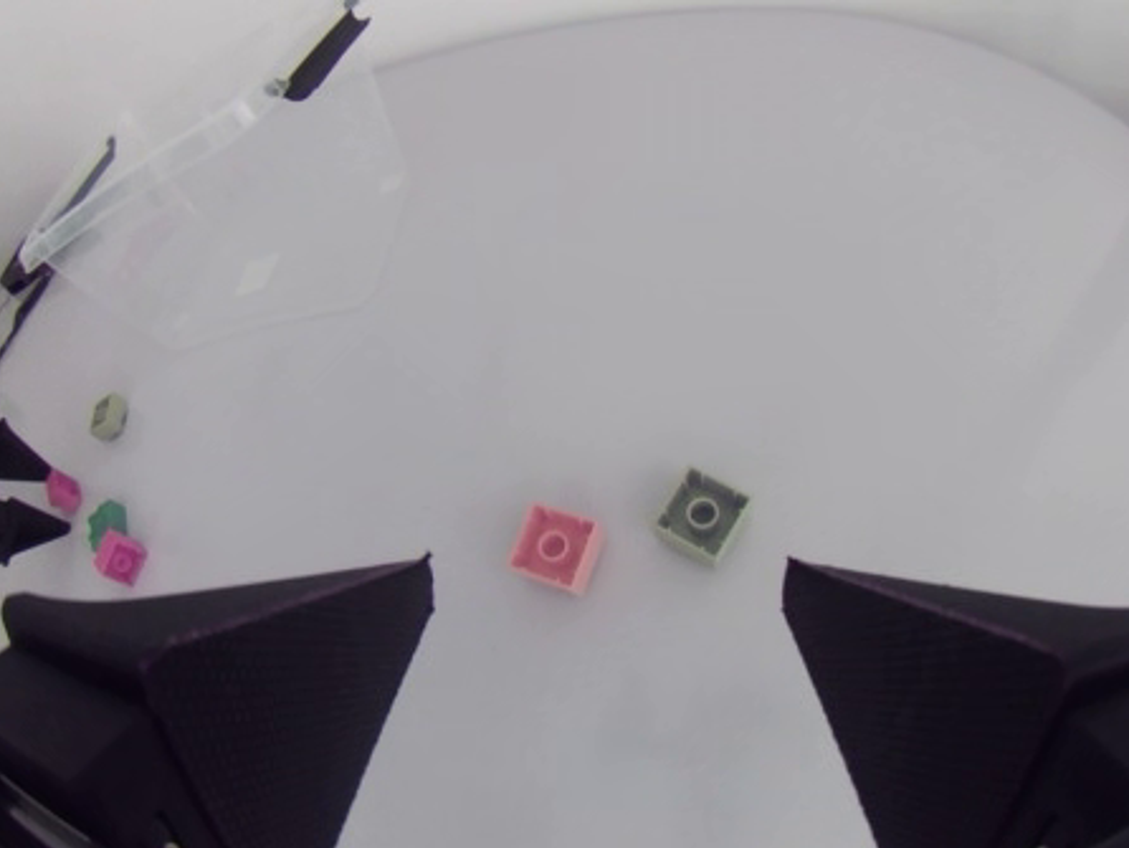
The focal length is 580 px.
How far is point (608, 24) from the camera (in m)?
0.507
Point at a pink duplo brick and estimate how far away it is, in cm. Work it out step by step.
Position in the image: (555, 545)
Opposite edges: (520, 535), (597, 561)
Span in pixels = √((597 − 520)² + (561 − 535)²) = 81 px
Actual span ≈ 3.6 cm
Depth = focal length × actual span ÷ span in pixels = 580 × 3.6 ÷ 81 = 25.8 cm
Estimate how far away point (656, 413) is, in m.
0.284
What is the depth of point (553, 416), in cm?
29.3
